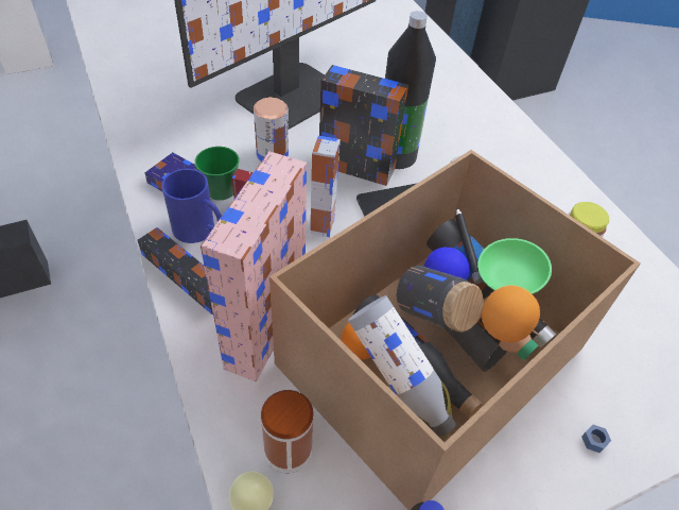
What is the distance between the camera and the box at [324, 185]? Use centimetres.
101.3

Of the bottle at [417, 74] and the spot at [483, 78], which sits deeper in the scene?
spot at [483, 78]

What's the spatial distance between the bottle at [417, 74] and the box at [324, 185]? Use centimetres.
26.8

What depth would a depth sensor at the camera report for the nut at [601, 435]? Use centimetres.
87.8

